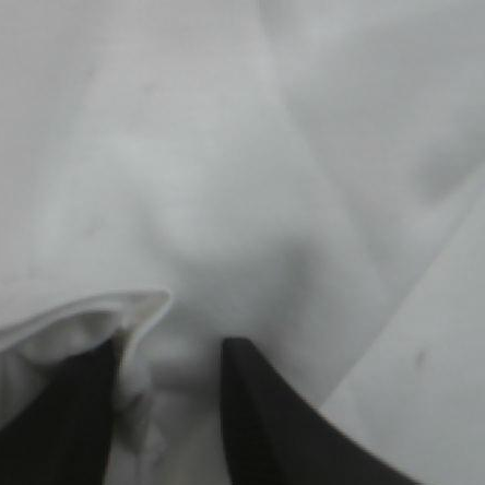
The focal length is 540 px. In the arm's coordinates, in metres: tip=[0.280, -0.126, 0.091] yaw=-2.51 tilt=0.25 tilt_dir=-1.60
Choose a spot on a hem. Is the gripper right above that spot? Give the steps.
Hem: at (139, 300)
Spot straight below the gripper: (164, 356)
Error right in the image ≈ -0.006 m
Error up in the image ≈ 0.014 m
Image right, in the arm's axes = (cos(yaw), sin(yaw)) = (cos(-2.51), sin(-2.51)) = (-0.807, -0.590)
Image up, in the arm's axes = (-sin(yaw), cos(yaw)) = (0.590, -0.807)
Move = error right × image right + error up × image up = -0.006 × (-0.807, -0.590) + 0.014 × (0.590, -0.807) = (0.013, -0.008) m
Goal = tip + move = (0.280, -0.126) + (0.013, -0.008) = (0.293, -0.134) m
Length of the move = √(0.013² + (-0.008)²) = 0.015 m
Lined up (within 0.02 m)? 0.015 < 0.02, so yes
